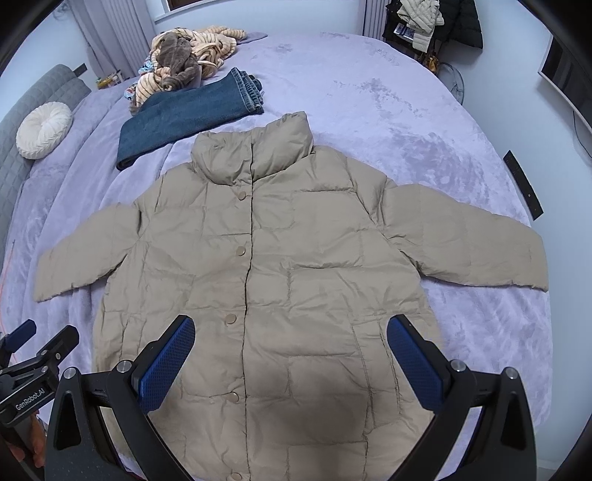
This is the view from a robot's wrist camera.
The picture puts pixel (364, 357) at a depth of 243 mm.
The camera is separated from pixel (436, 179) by 428 mm.
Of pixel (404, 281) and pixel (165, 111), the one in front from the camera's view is pixel (404, 281).
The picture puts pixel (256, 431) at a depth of 198 mm.
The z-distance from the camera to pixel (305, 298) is 283 mm.
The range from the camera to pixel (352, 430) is 196 mm.
